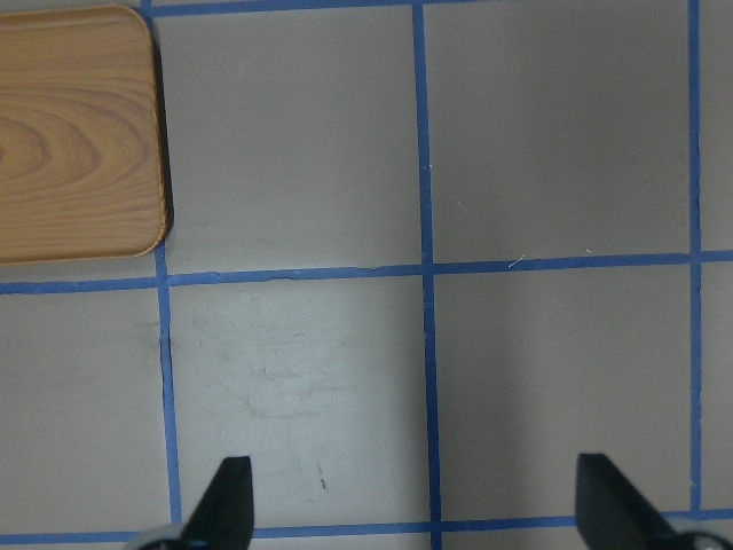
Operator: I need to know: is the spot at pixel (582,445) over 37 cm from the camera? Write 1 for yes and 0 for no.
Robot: 1
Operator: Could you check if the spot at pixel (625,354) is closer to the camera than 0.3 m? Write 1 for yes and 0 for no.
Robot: 0
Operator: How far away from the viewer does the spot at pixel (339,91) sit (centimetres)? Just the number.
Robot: 47.3
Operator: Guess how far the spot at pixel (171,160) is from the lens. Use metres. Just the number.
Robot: 0.478
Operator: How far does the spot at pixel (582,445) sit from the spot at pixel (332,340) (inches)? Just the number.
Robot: 9.8
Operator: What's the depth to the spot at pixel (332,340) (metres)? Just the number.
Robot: 0.484
